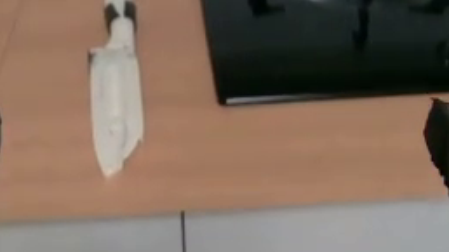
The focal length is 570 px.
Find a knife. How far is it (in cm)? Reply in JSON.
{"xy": [113, 63], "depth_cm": 46.7}
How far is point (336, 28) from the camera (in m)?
0.51
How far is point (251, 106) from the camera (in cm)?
44.2
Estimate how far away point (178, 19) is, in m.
0.53
